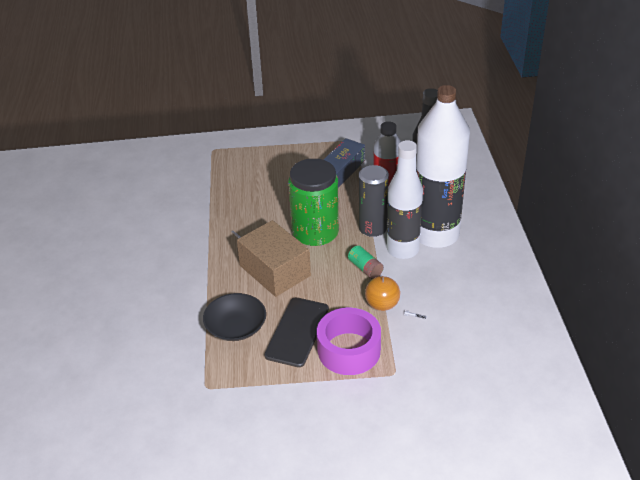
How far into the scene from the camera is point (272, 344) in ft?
4.916

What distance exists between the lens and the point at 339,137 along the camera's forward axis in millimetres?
1936

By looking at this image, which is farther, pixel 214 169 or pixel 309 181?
pixel 214 169

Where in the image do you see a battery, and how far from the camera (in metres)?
(365, 262), 1.606 metres

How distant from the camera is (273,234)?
1613 millimetres

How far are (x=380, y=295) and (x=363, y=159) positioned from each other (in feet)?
1.399

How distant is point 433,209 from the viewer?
1.614m

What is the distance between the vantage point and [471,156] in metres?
1.874

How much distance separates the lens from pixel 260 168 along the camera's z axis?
6.113 ft

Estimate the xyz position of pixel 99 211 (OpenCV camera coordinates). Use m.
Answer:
(-0.430, -0.056, 1.777)

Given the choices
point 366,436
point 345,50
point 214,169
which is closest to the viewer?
point 366,436

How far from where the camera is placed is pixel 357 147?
183.6cm

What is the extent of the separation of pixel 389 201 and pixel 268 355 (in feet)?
1.129

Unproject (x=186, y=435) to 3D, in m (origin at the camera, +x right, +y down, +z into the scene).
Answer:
(-0.202, 0.296, 1.380)

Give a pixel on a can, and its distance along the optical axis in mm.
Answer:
(373, 200), 1634 mm

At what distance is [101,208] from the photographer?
1.783 meters

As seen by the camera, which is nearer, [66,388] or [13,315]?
[66,388]

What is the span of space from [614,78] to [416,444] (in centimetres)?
72.3

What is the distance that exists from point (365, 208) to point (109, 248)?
1.581ft
